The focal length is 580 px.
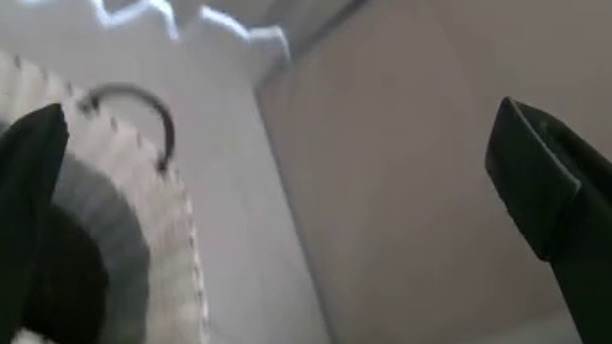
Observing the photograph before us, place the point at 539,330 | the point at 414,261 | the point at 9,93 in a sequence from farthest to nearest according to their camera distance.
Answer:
the point at 414,261 → the point at 539,330 → the point at 9,93

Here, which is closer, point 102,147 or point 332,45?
point 102,147

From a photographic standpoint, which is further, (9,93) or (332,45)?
(332,45)

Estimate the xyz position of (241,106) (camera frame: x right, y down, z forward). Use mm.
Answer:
(-175, -178, 1517)

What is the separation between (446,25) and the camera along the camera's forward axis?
1.22 metres

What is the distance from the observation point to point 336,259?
1388 mm

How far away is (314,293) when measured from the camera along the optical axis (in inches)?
55.72

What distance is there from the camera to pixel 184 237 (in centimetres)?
75.7

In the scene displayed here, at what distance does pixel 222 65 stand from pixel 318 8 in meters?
0.31

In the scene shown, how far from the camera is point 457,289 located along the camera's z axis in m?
1.18

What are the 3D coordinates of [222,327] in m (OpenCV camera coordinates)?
(-0.180, 0.324, 1.224)

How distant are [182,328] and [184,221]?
136mm

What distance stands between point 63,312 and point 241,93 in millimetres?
798

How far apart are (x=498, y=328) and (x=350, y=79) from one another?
0.62 metres

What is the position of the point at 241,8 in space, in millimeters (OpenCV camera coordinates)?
(-177, -449, 1534)

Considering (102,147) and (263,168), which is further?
(263,168)

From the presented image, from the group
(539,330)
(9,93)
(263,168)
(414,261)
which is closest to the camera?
(9,93)

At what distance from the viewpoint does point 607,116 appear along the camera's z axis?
101.9 centimetres

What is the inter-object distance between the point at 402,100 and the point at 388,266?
0.36 metres

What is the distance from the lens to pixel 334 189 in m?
1.40

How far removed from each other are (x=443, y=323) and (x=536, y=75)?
50.9 cm

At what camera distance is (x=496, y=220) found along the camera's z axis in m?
1.14

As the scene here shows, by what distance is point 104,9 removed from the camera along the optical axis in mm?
1369
